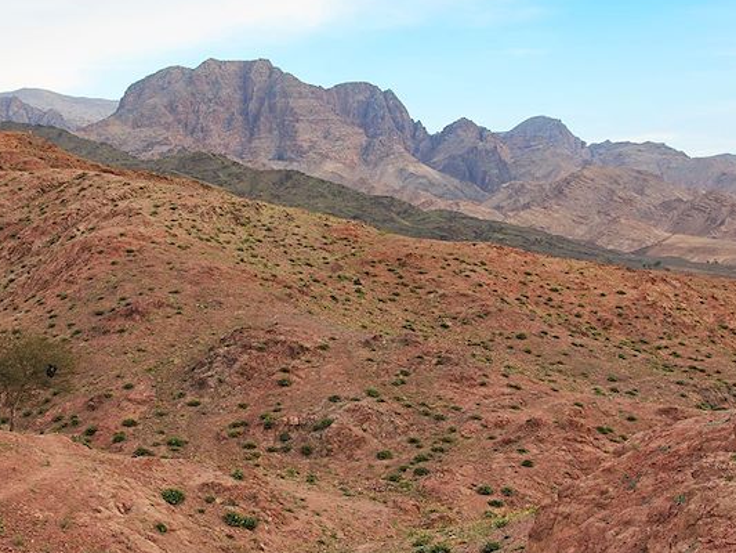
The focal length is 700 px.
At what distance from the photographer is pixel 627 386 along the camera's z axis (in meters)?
52.5

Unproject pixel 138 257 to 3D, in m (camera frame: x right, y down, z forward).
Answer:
(-19.46, -1.55, 58.32)

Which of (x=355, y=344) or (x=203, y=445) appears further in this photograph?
(x=355, y=344)

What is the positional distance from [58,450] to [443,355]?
1038 inches

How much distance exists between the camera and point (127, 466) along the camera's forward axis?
1122 inches

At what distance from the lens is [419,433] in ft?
130

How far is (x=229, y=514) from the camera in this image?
27.7 meters

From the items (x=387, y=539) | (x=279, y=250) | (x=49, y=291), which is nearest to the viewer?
(x=387, y=539)

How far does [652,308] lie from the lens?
70544 mm

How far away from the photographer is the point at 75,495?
24.4 m

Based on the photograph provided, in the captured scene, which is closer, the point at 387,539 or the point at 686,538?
the point at 686,538

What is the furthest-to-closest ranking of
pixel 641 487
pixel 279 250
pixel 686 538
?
pixel 279 250
pixel 641 487
pixel 686 538

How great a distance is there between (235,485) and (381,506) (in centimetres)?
701

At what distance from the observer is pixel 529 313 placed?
6466 centimetres

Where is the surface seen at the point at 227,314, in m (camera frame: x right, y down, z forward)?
(-10.32, 2.78, 50.93)

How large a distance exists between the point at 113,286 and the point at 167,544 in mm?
32699

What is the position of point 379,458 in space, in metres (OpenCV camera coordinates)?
(0.51, 9.39, 37.18)

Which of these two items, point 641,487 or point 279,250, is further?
point 279,250

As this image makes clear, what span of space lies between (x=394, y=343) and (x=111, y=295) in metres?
21.8

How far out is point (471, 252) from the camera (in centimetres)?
7870

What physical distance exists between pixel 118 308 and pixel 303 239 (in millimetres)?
27804

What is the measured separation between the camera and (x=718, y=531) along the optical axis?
43.0 feet

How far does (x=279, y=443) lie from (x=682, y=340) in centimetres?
4266
